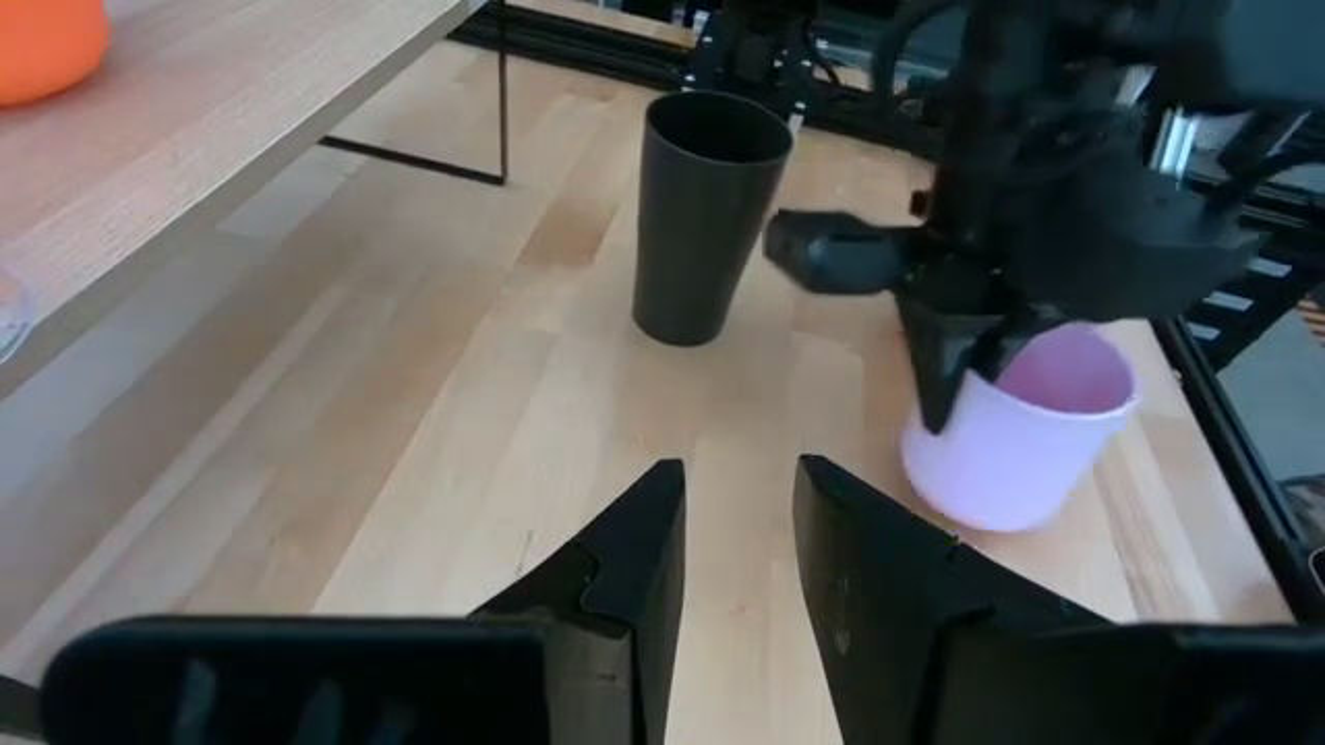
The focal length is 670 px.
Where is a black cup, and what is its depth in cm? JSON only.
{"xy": [707, 214], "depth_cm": 34.2}
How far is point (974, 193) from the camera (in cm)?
26.2
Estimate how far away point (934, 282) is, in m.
0.273
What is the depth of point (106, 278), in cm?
18.3
